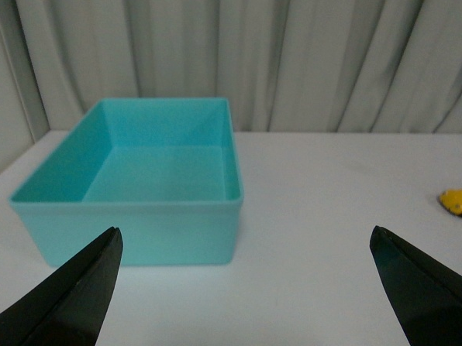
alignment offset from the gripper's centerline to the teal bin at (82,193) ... 21.4 centimetres to the left, then 21.1 centimetres down.
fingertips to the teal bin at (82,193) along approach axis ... 31.9 centimetres.
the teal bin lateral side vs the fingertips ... Left.
